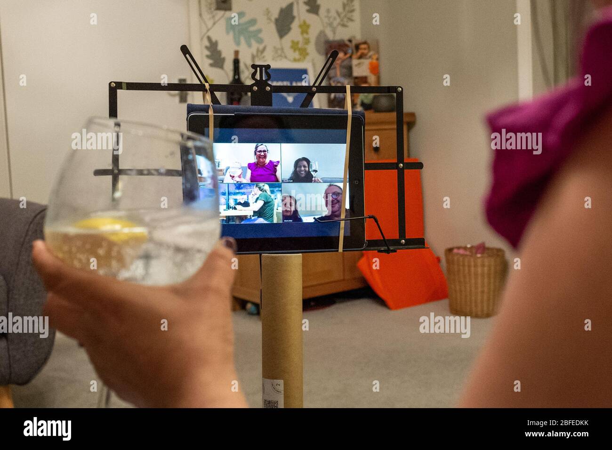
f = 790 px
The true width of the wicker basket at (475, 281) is 0.24 m.
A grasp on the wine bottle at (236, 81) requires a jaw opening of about 0.07 m.
